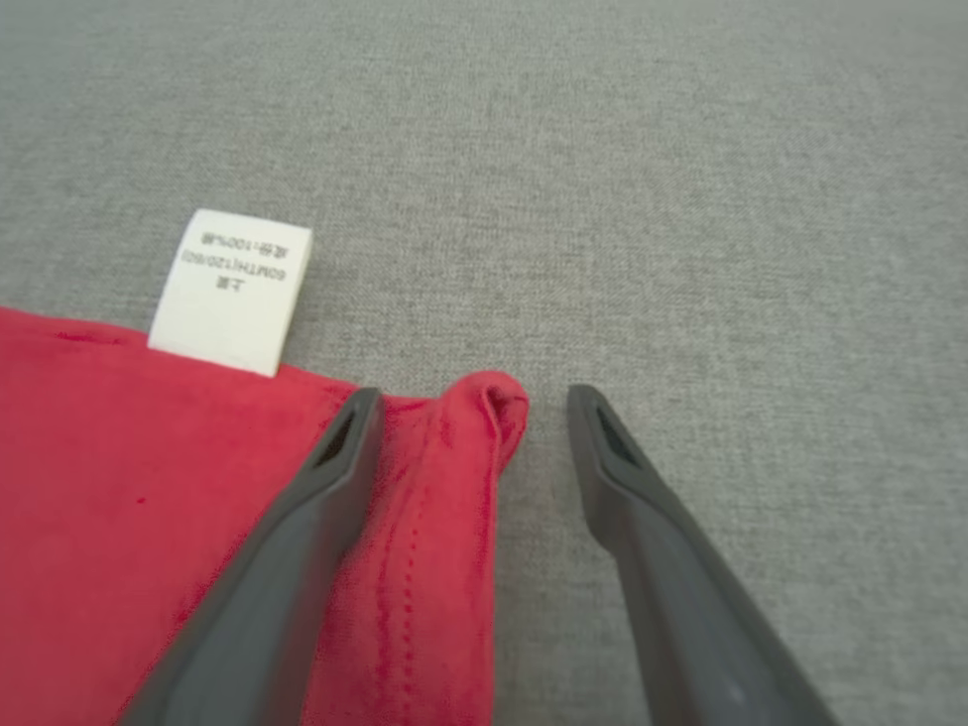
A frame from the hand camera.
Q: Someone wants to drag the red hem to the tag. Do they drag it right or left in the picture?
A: Left.
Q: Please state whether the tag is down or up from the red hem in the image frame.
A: Up.
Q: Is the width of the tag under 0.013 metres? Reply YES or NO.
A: NO.
